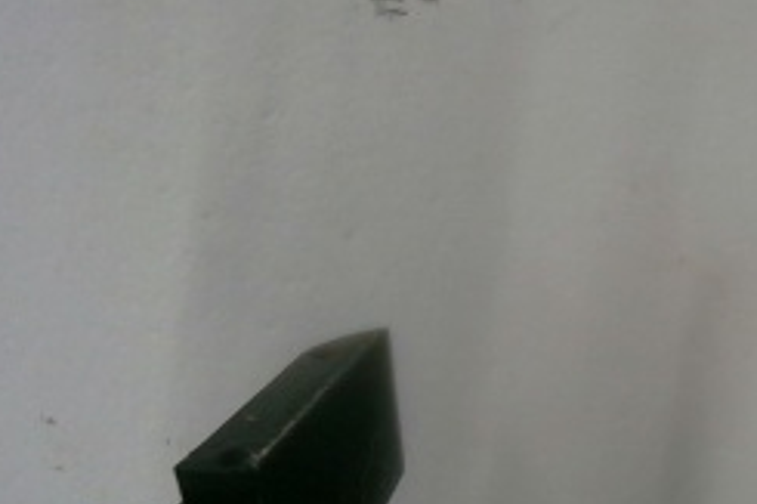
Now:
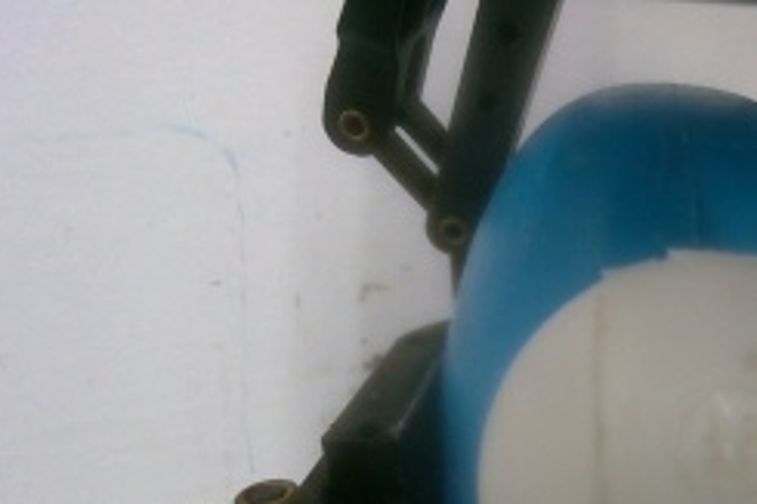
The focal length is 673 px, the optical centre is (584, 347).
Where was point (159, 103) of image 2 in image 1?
out of view
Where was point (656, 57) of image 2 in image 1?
out of view
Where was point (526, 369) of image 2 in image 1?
moved
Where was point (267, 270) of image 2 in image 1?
out of view
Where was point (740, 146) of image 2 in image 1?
moved
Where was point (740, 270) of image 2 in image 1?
out of view
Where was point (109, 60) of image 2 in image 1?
out of view
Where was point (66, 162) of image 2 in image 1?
out of view
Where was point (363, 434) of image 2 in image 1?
on the gripper
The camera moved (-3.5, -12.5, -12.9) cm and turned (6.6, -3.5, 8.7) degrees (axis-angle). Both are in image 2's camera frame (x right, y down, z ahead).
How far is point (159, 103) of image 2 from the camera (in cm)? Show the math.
Match in image 1: out of view, so can't triangulate
Depth ≈ 31.3 cm
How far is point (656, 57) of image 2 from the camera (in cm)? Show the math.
Match in image 1: out of view, so can't triangulate
Depth ≈ 31.1 cm
